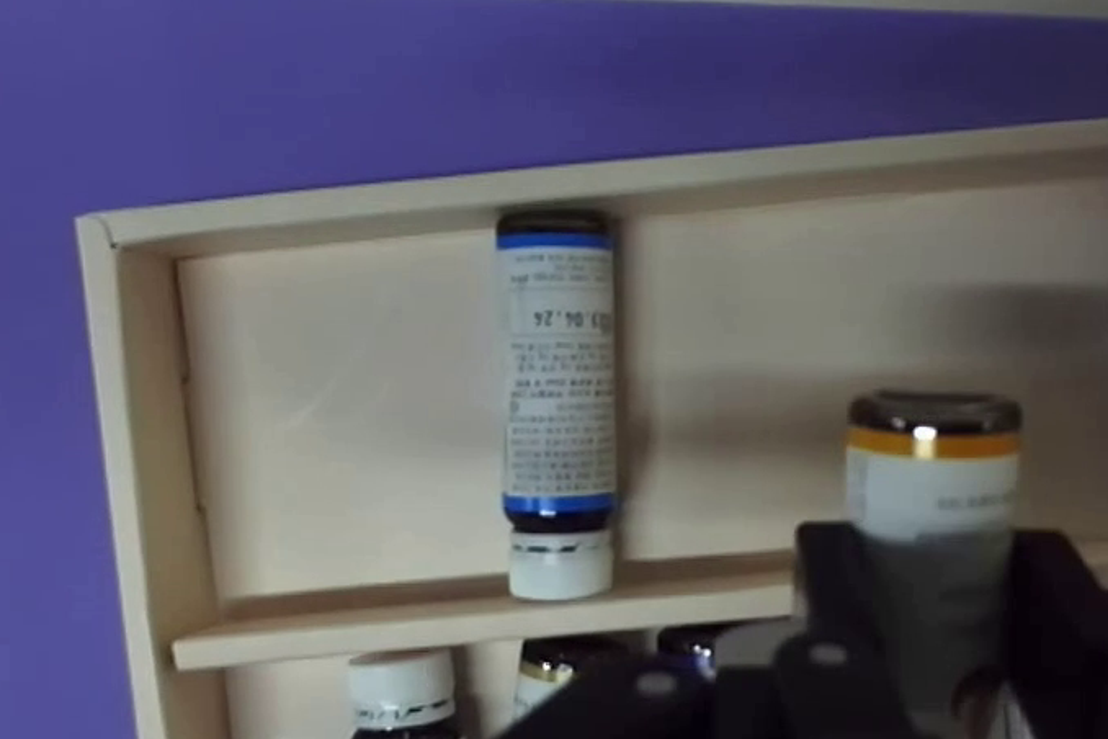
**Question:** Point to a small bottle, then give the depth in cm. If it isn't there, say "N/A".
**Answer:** (932, 492), 16.1 cm

